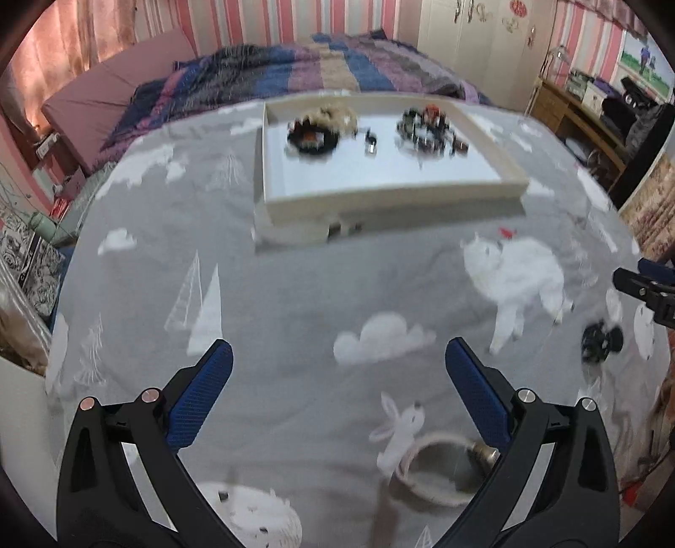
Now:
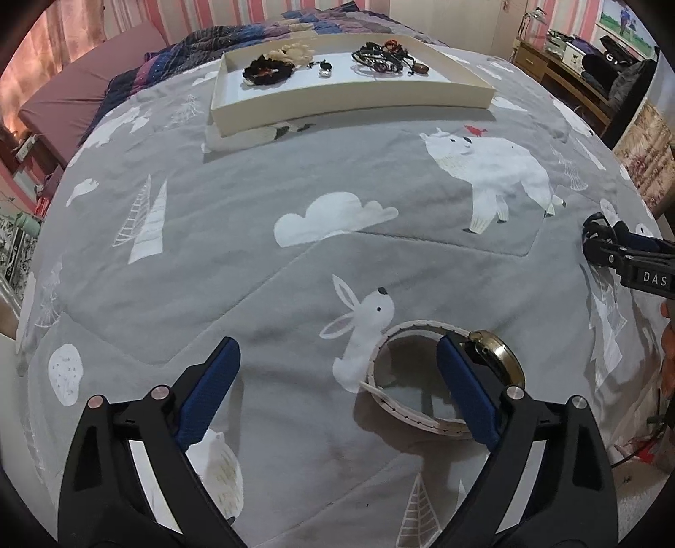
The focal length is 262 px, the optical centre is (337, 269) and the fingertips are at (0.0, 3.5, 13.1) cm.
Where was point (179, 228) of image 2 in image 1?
[239, 329]
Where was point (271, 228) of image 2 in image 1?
[331, 346]
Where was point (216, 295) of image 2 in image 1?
[282, 401]
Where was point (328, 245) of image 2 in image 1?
[378, 366]
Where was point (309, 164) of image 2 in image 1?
[362, 278]
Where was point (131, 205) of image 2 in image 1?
[180, 286]
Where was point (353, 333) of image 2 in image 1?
[393, 436]
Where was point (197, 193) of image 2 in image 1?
[253, 293]
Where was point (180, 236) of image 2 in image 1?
[242, 339]
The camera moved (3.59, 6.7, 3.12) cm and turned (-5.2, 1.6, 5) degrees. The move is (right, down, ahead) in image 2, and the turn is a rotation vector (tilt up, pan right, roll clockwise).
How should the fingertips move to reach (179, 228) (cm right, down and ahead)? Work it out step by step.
Match in image 1: (239, 329)
Lens distortion: too large to triangulate
Depth ≈ 16.5 cm
Right of the camera ≈ -11.6 cm
Down from the camera ≈ -3.0 cm
Offset = (right, down, depth) - fingertips = (-11.6, -3.0, 16.5) - (0.0, 3.5, 13.1) = (-11.6, -6.5, 3.4) cm
Is that point where the fingertips would close? no
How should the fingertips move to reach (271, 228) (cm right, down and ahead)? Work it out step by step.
Match in image 1: (331, 346)
Lens distortion: small
Without the rotation = (331, 346) rotated by (5.2, -1.6, -5) degrees = (329, 321)
Disparity in y = 321 - 228 = 93 px
Pixels from centre = 321 - 269 = 52 px
Depth = (focal length × move down - pixels from centre × move ahead) / disparity = (262 × 6.7 - 52 × 3.12) / 93 = (1755.4 - 162.24) / 93 = 1593.16 / 93 = 17.1 cm
Right of the camera = (x - centre x) × depth / focal length = (271 - 337) × 17.1 / 262 = -4.3 cm
Down from the camera = (y - centre y) × depth / focal length = (228 - 269) × 17.1 / 262 = -2.7 cm
Offset = (right, down, depth) - fingertips = (-4.3, -2.7, 17.1) - (0.0, 3.5, 13.1) = (-4.3, -6.2, 4.0) cm
Is that point where the fingertips would close? no
